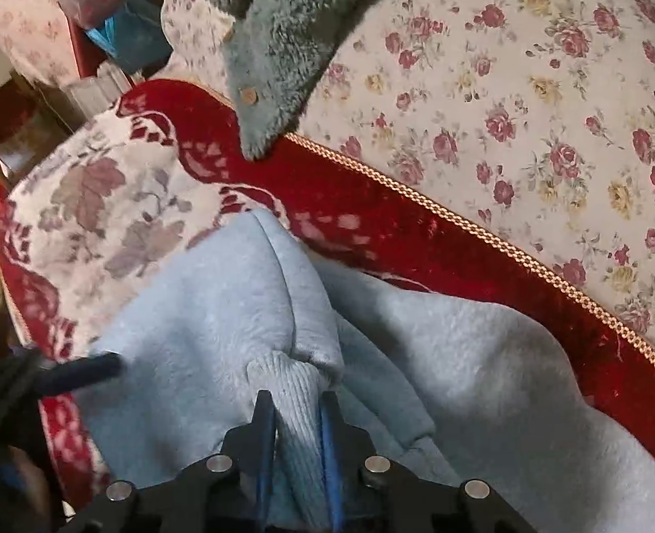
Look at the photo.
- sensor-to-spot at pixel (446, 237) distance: 299 mm
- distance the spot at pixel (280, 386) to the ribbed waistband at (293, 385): 5 mm
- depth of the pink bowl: Not found
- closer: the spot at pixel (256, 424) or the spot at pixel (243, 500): The spot at pixel (243, 500)
